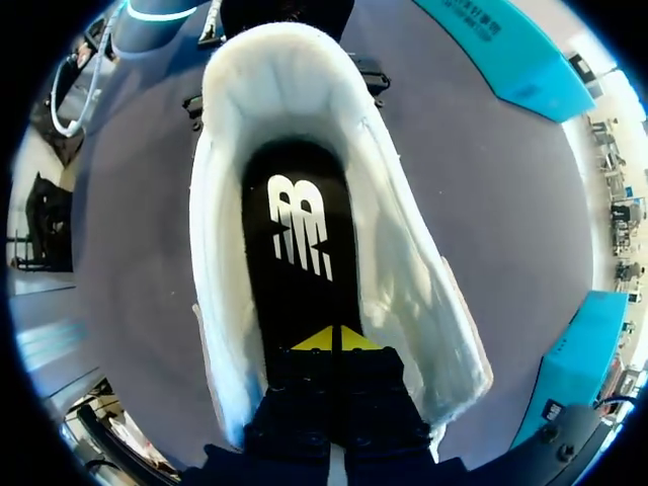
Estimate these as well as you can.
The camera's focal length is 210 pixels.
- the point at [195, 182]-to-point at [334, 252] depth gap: 5.3 cm.
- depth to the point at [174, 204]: 13.6 cm.
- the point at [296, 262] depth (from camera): 10.9 cm.
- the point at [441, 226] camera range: 16.1 cm.
